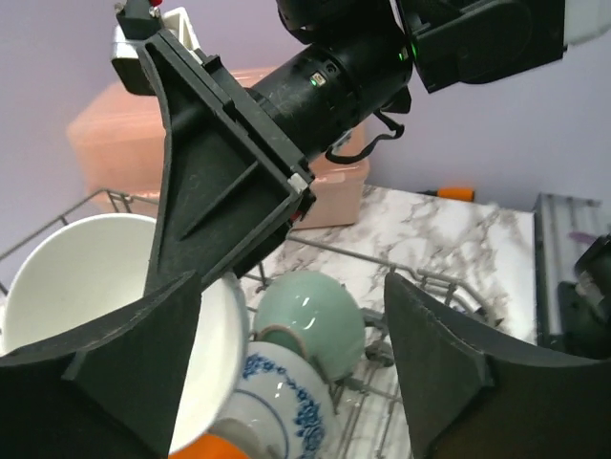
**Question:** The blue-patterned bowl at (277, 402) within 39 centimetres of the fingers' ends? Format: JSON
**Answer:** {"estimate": true}

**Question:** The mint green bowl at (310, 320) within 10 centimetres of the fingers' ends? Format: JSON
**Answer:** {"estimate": false}

